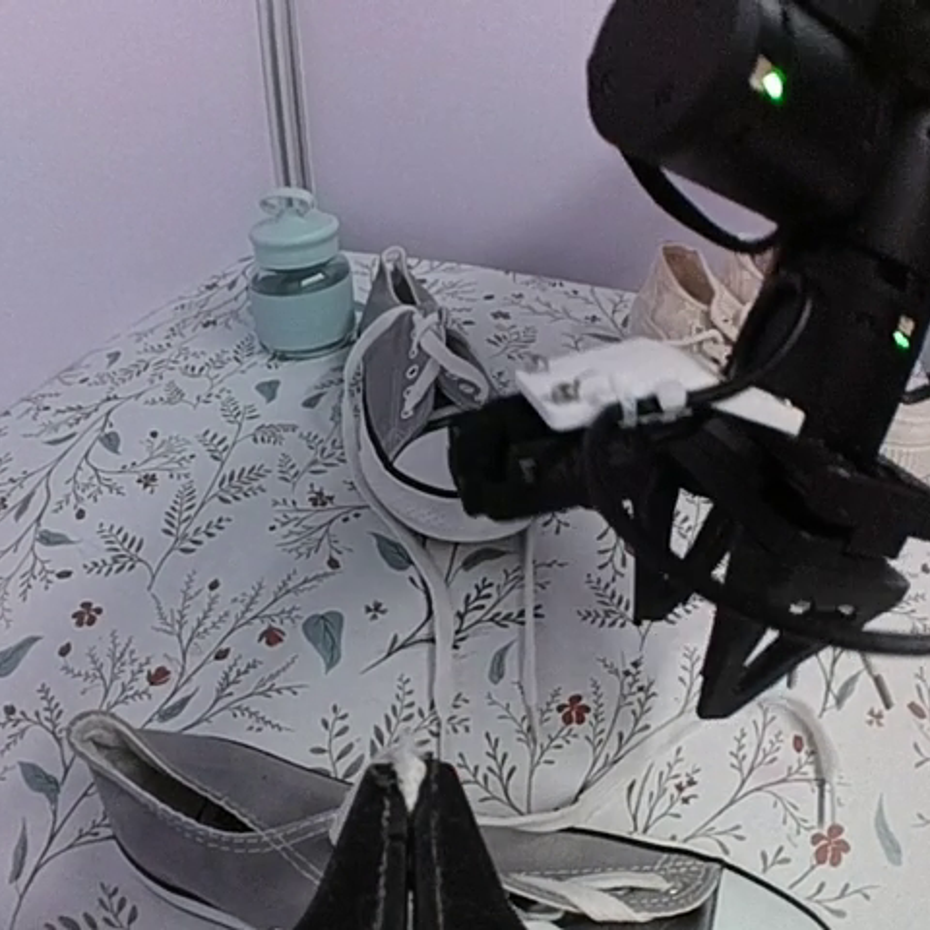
Question: Suppose you list the objects from nearest to farthest relative to the camera. Is the grey shoe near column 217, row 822 listed earlier than the bottle near column 301, row 279?
A) yes
B) no
Answer: A

Question: Would a student be correct in claiming the camera is closer to the grey shoe than to the bottle near column 301, row 279?
A) no
B) yes
Answer: B

Question: In a y-up frame laid over the photo, is the y component of the offset vector from the bottle near column 301, row 279 toward the grey shoe negative or positive?
A) negative
B) positive
Answer: A

Question: To spot the grey shoe near the beginning of an edge-to-edge sweep of the photo, should the sweep begin at the left or right edge?
A) left
B) right
Answer: A

